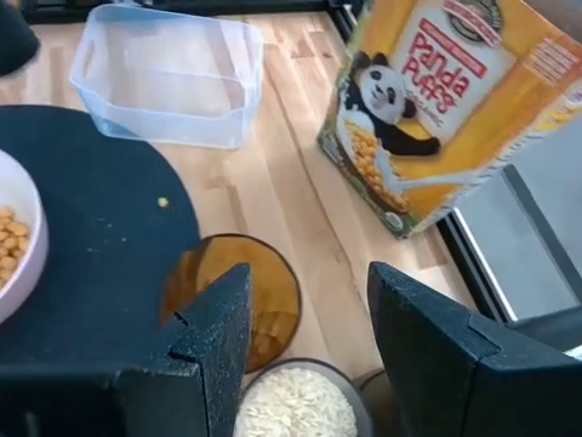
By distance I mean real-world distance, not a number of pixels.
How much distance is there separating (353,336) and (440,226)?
180mm

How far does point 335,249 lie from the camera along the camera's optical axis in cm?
45.3

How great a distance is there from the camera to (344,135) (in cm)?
45.6

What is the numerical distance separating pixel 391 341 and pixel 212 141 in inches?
16.59

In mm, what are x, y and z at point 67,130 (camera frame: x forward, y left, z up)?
(456, 263, 103)

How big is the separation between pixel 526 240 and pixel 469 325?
5.848 feet

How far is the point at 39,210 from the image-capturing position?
31.4cm

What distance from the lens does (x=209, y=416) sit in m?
0.066

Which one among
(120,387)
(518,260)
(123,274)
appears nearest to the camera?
(120,387)

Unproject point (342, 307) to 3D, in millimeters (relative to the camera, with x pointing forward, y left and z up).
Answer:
(423, -54, -94)

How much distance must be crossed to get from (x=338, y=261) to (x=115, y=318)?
0.237m

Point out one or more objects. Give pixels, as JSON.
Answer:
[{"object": "amber glass", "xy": [274, 279]}]

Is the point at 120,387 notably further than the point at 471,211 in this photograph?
No

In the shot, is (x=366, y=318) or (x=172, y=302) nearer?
(x=172, y=302)

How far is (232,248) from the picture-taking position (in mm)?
268

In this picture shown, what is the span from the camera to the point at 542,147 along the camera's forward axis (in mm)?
1872

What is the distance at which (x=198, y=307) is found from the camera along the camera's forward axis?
0.078 m

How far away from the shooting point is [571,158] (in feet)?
6.141
